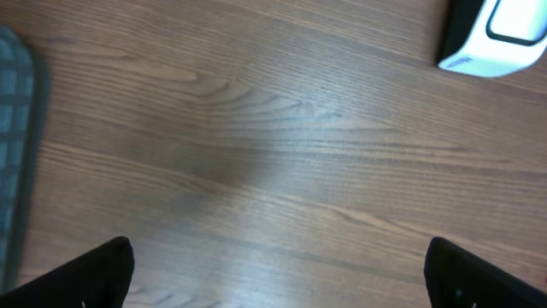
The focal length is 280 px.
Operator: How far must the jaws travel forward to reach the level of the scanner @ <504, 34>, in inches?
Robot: The scanner @ <504, 34> is 10.2 in ahead.
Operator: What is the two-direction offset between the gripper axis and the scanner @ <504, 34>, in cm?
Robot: It's 25.2 cm right and 5.8 cm up in the gripper's frame.
